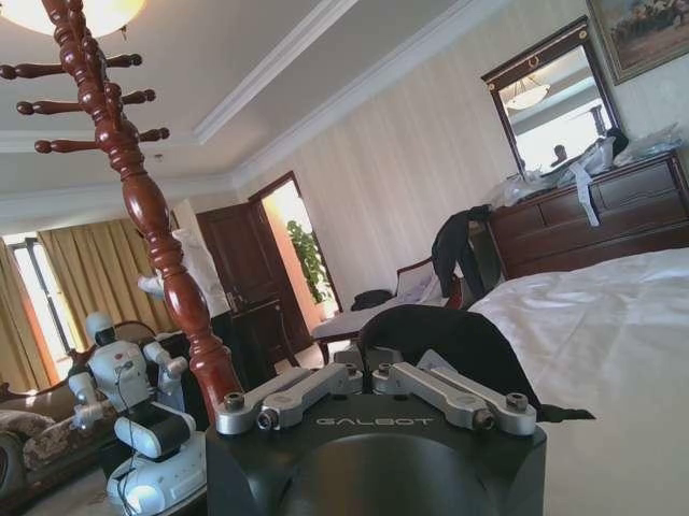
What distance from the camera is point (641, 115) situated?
9.059 feet

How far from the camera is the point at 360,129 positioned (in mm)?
4229

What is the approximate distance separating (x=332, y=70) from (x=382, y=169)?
1.036 m

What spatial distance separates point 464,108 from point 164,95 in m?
2.433

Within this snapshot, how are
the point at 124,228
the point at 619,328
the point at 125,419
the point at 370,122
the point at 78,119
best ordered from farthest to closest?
the point at 124,228, the point at 370,122, the point at 78,119, the point at 125,419, the point at 619,328

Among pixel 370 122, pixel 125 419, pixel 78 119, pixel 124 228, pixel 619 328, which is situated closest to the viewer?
pixel 619 328

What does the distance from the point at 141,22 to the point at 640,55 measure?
3103 mm

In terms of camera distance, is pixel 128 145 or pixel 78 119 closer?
pixel 128 145

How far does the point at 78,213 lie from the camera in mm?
4364

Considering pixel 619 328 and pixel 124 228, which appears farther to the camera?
pixel 124 228

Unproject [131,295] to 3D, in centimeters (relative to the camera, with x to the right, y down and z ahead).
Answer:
(-251.0, 40.9, 505.2)

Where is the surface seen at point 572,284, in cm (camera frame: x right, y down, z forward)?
(71.2, 7.1, 128.3)

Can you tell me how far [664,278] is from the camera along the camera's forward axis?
101.6 centimetres

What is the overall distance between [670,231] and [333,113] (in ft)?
10.183

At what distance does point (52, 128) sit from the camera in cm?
328.9

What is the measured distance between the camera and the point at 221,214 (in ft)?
17.191

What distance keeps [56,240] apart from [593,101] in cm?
527.7

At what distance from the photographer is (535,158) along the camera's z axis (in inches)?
125.80

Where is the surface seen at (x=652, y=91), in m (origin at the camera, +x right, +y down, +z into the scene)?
(2.023, -1.099, 2.697)

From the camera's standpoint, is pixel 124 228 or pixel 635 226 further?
pixel 124 228

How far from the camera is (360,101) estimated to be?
4140 millimetres

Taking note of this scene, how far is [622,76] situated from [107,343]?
3.685 meters

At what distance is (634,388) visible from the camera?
0.583m
